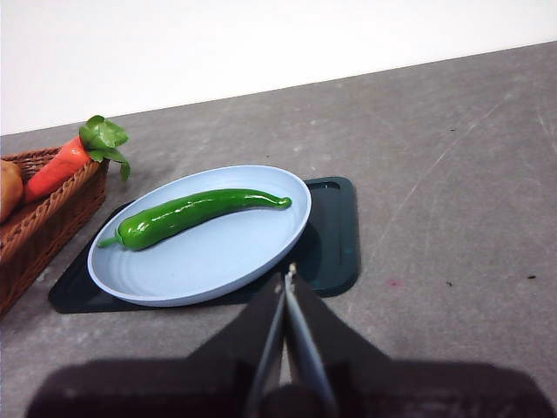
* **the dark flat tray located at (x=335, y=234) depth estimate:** 33.6 cm
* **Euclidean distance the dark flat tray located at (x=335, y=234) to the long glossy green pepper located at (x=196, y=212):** 13.5 cm
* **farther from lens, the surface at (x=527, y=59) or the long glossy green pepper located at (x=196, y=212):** the surface at (x=527, y=59)
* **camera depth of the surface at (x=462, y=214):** 32.8 cm
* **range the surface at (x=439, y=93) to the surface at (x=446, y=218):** 28.8 cm
